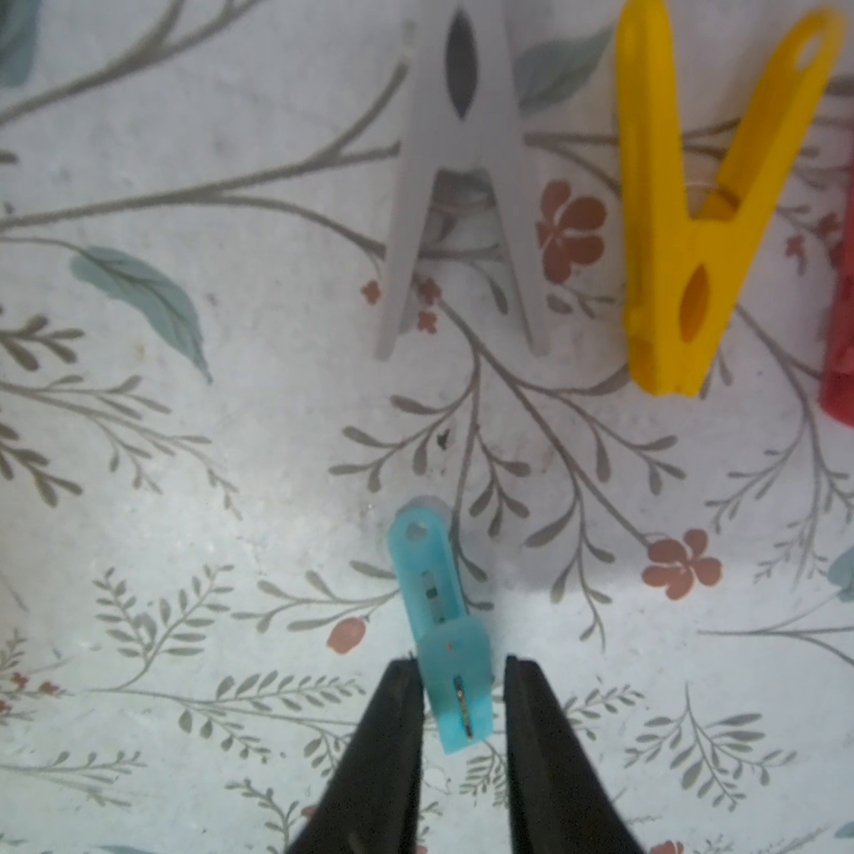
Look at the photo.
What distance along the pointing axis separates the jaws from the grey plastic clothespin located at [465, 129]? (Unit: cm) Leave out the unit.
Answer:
1.5
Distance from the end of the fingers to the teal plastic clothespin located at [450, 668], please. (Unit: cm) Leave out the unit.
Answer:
0.5
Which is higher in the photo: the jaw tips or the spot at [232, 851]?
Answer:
the jaw tips
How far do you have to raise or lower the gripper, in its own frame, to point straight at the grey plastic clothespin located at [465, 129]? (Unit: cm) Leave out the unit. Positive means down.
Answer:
-9.2
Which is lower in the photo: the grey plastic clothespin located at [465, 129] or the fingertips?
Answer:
the fingertips
